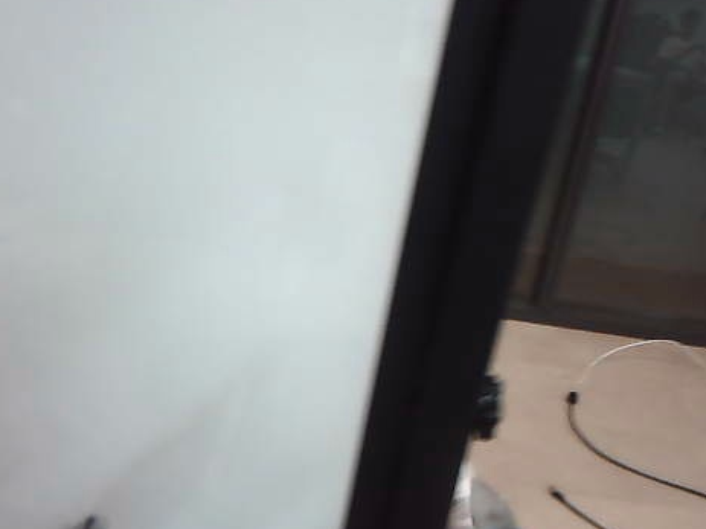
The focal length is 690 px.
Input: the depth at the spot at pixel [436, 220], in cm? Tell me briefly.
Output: Depth: 22.5 centimetres.
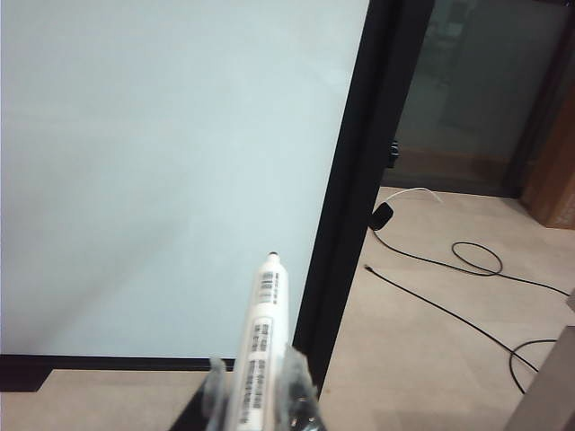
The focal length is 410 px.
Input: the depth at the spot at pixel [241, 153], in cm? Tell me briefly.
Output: Depth: 29.2 centimetres.
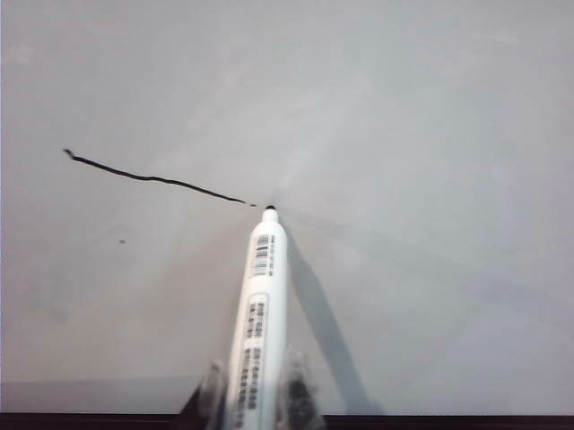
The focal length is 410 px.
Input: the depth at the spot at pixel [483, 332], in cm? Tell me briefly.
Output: Depth: 20.5 centimetres.
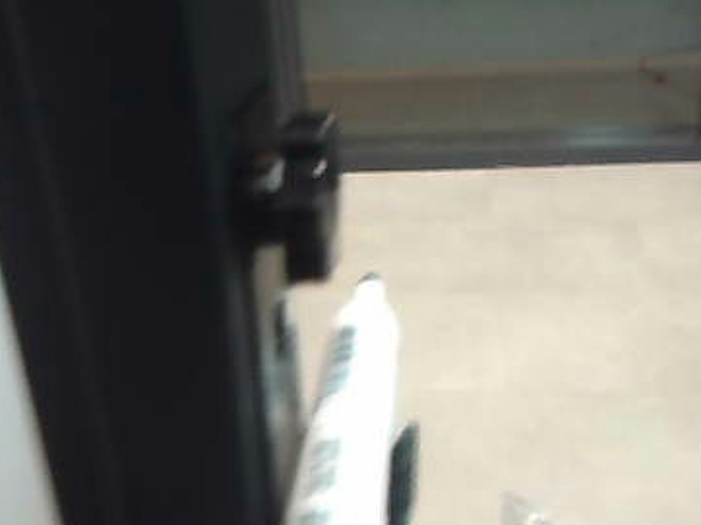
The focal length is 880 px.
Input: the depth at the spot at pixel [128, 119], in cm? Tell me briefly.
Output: Depth: 9.9 centimetres.
